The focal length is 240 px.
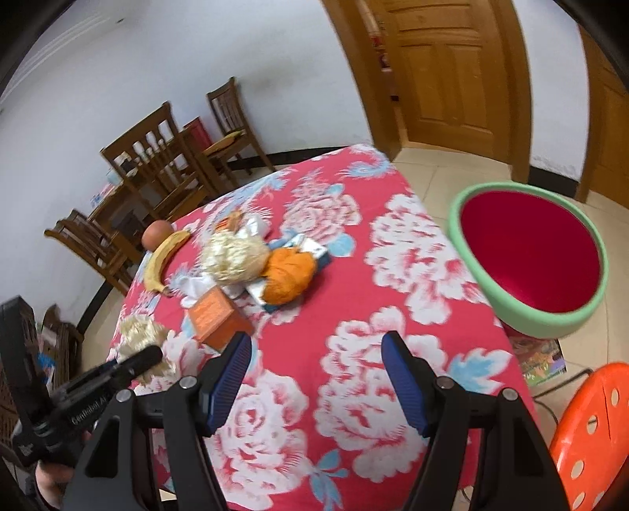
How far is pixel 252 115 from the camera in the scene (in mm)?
1620

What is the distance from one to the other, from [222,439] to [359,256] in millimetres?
231

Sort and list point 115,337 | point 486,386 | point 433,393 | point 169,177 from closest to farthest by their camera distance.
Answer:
point 433,393, point 486,386, point 115,337, point 169,177

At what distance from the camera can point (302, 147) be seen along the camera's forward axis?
5.591 feet

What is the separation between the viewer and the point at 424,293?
200 millimetres

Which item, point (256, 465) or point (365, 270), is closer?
point (256, 465)

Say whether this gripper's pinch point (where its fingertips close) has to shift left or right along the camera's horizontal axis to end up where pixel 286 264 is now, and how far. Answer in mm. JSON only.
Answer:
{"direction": "left", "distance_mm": 28}

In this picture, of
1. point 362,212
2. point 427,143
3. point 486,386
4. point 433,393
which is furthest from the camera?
point 427,143

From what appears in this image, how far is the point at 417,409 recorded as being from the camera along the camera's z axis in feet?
0.22

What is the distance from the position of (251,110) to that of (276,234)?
1842mm

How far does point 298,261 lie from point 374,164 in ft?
0.85

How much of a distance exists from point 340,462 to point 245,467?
0.08 m

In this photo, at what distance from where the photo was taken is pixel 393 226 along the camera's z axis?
0.871 feet

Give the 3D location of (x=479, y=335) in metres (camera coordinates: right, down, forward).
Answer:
(0.132, 0.049, 0.157)

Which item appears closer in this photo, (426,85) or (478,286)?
(478,286)

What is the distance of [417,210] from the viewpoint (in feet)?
0.88

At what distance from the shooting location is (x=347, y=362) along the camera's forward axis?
7.35 inches

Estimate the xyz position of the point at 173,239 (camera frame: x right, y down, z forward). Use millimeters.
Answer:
(-270, -64, 403)

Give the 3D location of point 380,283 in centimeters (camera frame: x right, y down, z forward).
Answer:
(6.2, 1.0, 22.3)

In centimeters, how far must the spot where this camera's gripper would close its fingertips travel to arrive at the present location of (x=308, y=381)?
7.8

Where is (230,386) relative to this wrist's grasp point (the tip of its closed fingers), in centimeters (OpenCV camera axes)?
(-3.5, 0.8, -4.4)

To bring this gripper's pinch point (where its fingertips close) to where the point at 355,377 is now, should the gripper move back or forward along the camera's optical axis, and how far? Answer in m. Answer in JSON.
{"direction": "forward", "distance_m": 0.047}

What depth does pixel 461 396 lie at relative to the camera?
0.06 meters

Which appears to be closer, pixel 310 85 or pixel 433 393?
pixel 433 393

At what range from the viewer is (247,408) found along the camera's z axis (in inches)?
7.29

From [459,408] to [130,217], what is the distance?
7.698 feet

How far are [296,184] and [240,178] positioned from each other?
1981mm
